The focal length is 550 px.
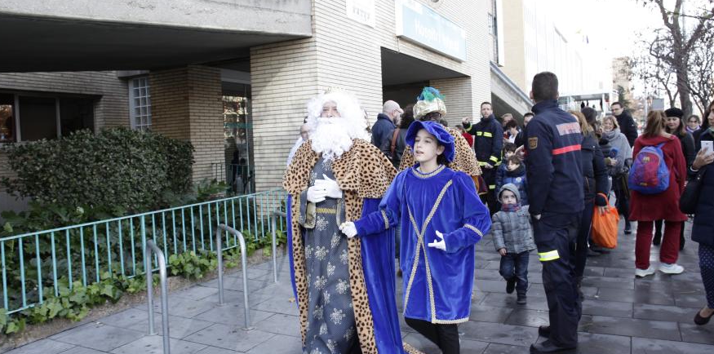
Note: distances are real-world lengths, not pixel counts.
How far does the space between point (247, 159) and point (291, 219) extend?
10178 millimetres

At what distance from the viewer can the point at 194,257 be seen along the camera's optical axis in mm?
6548

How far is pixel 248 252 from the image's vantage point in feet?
24.0

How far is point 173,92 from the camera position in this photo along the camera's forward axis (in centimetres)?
1124

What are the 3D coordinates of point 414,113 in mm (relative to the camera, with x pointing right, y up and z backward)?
(554, 604, -5237)

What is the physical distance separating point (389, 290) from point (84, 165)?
514 cm

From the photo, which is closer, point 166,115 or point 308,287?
point 308,287

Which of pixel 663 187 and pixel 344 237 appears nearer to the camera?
pixel 344 237

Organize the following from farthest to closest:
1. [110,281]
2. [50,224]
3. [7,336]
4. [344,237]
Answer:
[50,224] → [110,281] → [7,336] → [344,237]

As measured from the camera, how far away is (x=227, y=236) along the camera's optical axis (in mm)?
7198

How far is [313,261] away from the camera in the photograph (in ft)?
12.1

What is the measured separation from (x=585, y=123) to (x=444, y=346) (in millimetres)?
3169

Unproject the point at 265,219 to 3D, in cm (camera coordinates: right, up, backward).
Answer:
(-139, -65, -839)

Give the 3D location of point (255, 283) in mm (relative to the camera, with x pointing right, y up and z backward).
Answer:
(-1203, -1256, -6536)

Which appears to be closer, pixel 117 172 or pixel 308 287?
pixel 308 287

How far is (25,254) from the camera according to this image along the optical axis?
575 cm

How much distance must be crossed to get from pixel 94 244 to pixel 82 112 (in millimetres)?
10703

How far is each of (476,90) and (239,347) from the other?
13.5m

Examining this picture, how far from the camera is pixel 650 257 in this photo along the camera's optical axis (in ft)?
23.2

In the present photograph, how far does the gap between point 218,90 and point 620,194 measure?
7.98 meters

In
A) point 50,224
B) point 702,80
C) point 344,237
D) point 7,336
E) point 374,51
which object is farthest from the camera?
point 702,80

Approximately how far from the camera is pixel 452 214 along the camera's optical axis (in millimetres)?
3295

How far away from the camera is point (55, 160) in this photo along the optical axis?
7.16 m
